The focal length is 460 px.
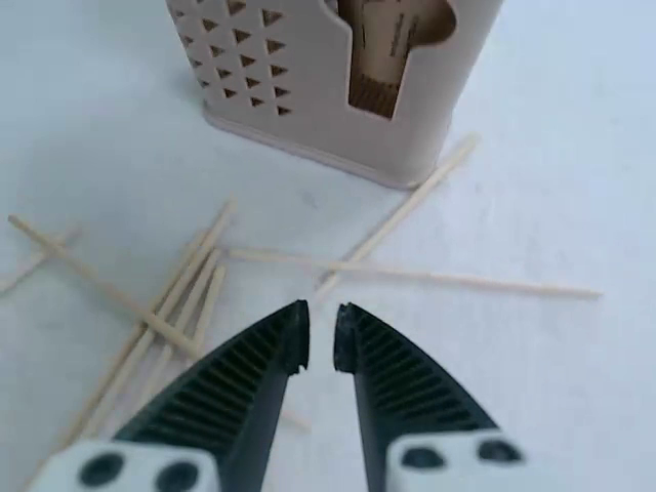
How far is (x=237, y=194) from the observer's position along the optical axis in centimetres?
25.9

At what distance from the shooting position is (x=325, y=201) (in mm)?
259

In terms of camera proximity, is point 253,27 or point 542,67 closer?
point 253,27

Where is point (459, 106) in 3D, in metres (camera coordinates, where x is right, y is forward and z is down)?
(0.075, 0.286, -0.087)

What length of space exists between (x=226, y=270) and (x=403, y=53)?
13.7 centimetres

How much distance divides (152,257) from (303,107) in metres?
0.111

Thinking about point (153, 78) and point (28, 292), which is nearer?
point (28, 292)

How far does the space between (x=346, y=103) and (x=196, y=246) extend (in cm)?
10.9

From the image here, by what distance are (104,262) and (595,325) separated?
25.5 cm

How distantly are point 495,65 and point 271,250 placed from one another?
0.624 feet

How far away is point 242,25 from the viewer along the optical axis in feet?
0.621

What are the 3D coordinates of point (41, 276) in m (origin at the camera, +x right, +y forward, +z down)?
(-0.153, 0.240, 0.015)

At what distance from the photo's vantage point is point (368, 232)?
0.253 meters

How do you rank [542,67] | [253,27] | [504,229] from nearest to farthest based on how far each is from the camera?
1. [253,27]
2. [504,229]
3. [542,67]

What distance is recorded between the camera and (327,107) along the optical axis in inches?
8.58

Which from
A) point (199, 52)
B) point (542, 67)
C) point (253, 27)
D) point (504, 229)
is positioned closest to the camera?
point (253, 27)

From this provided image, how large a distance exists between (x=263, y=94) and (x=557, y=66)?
198 millimetres

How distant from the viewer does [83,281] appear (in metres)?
0.239

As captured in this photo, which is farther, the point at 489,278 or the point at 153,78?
the point at 153,78

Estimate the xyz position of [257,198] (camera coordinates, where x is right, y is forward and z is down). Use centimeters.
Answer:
(-4.5, 25.8, -2.7)

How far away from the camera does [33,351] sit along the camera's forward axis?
226 mm

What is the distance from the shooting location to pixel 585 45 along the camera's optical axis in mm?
309

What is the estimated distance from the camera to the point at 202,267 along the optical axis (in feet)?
0.801
